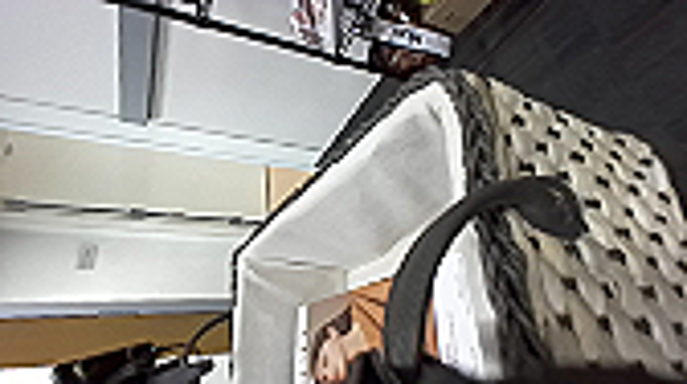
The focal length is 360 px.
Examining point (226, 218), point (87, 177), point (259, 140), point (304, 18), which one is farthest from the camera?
point (226, 218)

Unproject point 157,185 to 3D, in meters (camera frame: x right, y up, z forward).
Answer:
(-1.301, 0.070, 2.632)

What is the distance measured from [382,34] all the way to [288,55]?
0.53 m

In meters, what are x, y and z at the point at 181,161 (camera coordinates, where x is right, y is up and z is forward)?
(-1.074, 0.241, 2.526)

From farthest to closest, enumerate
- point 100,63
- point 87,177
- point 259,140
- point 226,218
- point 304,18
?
point 226,218 → point 87,177 → point 259,140 → point 100,63 → point 304,18

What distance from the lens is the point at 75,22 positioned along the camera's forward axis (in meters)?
1.27

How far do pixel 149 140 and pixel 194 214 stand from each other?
1244 mm

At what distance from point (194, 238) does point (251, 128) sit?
4.638 ft

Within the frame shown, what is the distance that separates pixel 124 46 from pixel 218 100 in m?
0.44

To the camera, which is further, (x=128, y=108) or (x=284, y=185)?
(x=284, y=185)

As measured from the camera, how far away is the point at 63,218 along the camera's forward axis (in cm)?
256.8

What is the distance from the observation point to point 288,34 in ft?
4.63

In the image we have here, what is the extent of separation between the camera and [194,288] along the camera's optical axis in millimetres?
2805

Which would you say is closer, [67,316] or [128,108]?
[67,316]

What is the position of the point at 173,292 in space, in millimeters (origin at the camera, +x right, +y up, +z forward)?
(-1229, -746, 2739)

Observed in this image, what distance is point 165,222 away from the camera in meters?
2.83

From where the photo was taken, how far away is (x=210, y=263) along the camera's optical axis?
2.90 m

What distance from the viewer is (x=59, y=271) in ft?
8.15

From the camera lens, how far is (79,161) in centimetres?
233.3

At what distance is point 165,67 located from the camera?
1492 millimetres

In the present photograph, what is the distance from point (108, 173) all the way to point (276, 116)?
1.42m

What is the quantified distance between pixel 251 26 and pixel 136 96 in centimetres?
60.8

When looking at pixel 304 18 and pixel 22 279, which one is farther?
pixel 22 279
